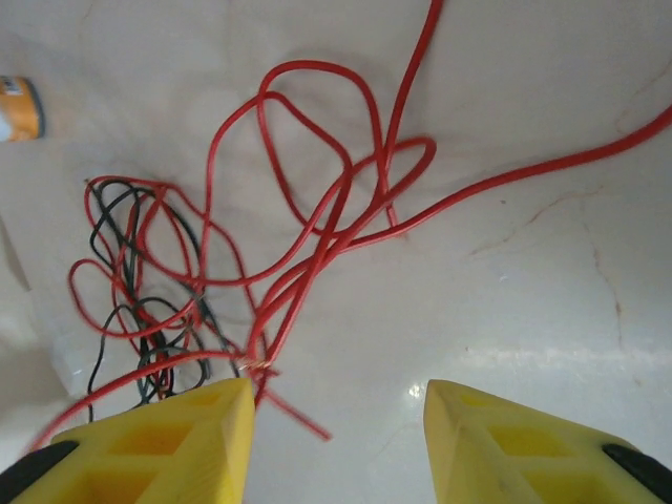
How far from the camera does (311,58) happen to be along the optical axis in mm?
159

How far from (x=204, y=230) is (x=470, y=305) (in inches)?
6.15

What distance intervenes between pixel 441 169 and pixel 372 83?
0.04m

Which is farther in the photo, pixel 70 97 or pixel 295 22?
pixel 70 97

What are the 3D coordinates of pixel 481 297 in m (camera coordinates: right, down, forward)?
(0.051, 0.016, 0.142)

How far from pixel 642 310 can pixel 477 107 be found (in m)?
0.07

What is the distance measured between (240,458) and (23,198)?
0.51m

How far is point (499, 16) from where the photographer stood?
4.50 inches

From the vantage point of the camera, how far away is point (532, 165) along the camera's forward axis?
0.12m

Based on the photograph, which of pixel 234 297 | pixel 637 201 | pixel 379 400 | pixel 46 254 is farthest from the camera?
pixel 46 254

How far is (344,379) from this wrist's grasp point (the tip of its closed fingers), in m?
0.11

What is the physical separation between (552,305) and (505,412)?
6.6 centimetres

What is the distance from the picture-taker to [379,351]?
17.9 centimetres

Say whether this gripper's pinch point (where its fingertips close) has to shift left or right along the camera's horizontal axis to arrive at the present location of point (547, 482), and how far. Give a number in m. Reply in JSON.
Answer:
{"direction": "right", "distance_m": 0.030}

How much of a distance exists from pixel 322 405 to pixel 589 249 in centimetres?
15.1

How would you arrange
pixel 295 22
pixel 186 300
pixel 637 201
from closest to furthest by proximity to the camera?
1. pixel 637 201
2. pixel 295 22
3. pixel 186 300

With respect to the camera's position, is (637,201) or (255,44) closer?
(637,201)

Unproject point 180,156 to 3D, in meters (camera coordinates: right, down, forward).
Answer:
(-0.088, -0.054, 0.235)

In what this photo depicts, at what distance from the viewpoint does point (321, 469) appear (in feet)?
0.77

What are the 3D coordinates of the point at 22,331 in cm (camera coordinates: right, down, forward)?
(-45.9, 11.7, 60.3)

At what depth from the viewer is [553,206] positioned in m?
0.12

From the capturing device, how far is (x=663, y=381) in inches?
4.50

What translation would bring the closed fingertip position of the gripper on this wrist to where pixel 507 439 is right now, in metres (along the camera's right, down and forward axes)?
(0.029, -0.001, -0.022)

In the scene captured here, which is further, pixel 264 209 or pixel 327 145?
pixel 264 209

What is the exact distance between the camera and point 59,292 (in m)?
0.47

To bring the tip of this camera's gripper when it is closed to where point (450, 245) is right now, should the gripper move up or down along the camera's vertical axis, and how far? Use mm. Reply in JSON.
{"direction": "up", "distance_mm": 36}

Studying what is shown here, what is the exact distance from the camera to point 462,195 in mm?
135
